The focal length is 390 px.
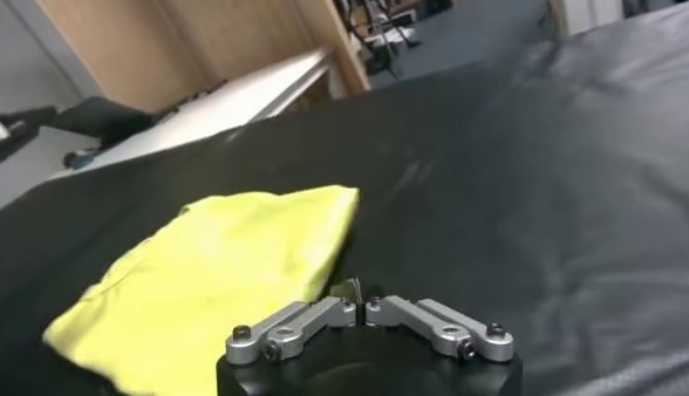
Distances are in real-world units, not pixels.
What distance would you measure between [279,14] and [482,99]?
1.305 meters

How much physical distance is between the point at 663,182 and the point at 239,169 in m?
0.493

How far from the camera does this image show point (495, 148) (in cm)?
31.5

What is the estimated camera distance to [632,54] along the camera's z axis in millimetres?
317

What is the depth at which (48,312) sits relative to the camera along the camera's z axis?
49.4 cm

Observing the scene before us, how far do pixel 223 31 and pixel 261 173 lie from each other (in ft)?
4.294

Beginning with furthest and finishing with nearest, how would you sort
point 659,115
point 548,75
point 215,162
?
1. point 215,162
2. point 548,75
3. point 659,115

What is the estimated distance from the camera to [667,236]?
0.190m

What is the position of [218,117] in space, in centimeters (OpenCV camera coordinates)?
(-33.2, -21.1, 100.8)

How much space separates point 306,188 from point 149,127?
4.251ft

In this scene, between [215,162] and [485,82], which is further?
[215,162]

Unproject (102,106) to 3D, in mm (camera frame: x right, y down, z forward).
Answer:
(-870, -330, 1361)

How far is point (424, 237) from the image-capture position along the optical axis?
273 mm

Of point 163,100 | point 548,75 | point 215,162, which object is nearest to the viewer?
point 548,75

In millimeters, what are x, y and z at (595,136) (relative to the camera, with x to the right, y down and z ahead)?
(172, -42, 266)

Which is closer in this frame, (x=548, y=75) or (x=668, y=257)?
(x=668, y=257)

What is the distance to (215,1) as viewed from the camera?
4.941 feet

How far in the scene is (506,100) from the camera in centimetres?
36.1

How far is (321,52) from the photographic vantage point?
1193 mm

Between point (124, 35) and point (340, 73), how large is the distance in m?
1.067

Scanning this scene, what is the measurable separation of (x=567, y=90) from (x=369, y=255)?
0.217 meters

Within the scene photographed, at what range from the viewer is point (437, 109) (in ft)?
1.363

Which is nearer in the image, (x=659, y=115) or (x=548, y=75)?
(x=659, y=115)
